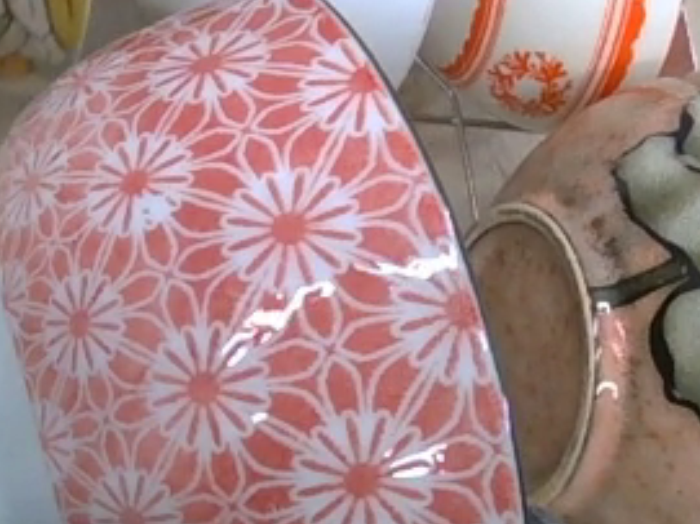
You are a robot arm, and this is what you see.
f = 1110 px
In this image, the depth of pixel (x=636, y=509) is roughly 0.208 m.
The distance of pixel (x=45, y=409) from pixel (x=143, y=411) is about 0.012 m.
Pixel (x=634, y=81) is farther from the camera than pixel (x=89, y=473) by 0.158 m.
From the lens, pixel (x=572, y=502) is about 0.217 m away.
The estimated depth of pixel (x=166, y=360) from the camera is 0.112 m.
